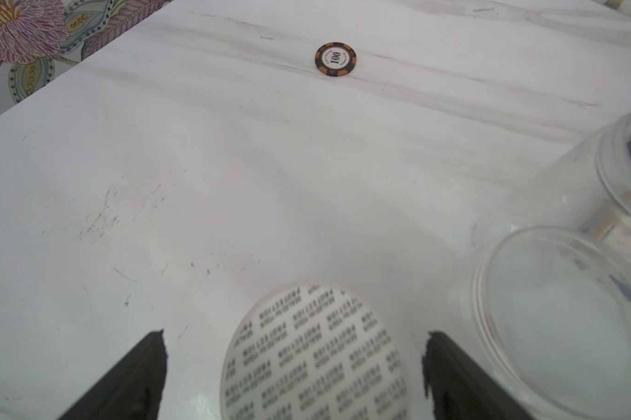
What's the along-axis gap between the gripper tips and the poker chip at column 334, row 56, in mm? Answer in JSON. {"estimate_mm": 257}
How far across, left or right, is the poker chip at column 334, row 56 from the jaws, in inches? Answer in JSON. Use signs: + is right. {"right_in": 1.4}
